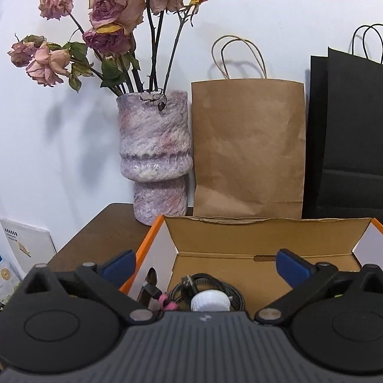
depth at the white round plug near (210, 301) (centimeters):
19.3
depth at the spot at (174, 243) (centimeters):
31.6
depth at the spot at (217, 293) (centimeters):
20.4
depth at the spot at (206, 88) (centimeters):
36.2
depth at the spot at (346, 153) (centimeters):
28.2
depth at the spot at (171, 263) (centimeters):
29.0
